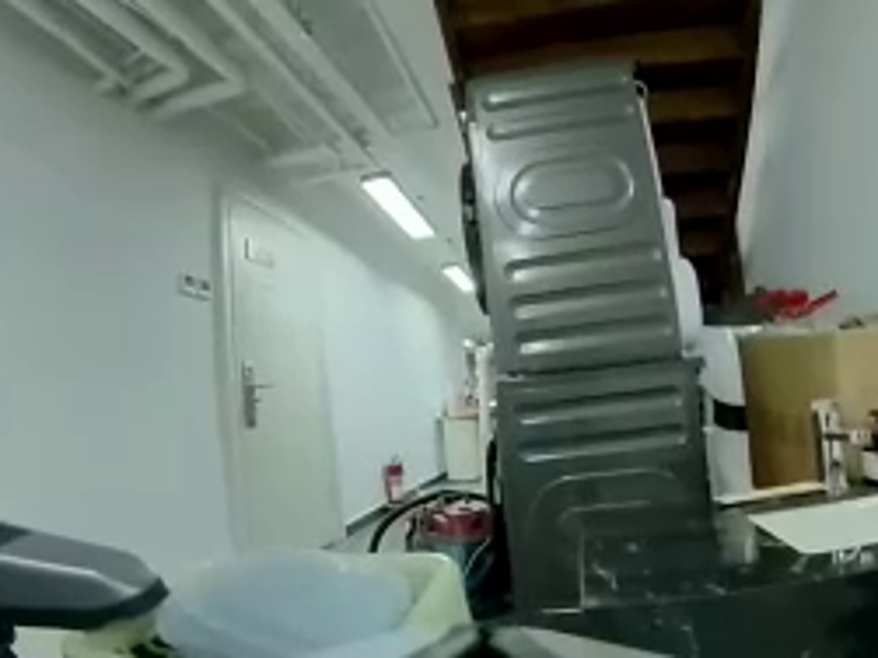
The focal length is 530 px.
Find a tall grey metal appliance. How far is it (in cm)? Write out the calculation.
Location: (599, 435)
Edge pixels: (496, 344), (680, 323)
Span in the image = √((680 − 496)² + (344 − 323)²) = 185 px
Actual span ≈ 47.3 cm
Depth = focal length × actual span / span in the image = 530 × 47.3 / 185 = 135.5 cm
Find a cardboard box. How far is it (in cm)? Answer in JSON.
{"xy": [865, 365], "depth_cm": 94.3}
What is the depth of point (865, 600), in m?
0.491
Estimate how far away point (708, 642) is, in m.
0.523
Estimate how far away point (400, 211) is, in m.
3.778
